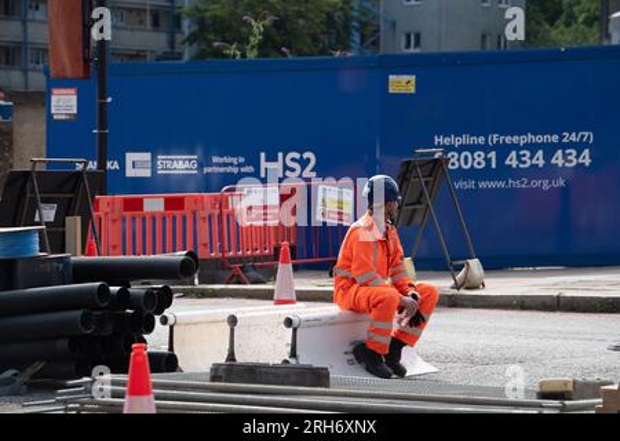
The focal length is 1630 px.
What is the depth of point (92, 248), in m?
17.83
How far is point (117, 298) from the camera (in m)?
12.34
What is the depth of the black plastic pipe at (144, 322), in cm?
1253.1
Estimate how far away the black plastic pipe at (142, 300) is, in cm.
1259.4
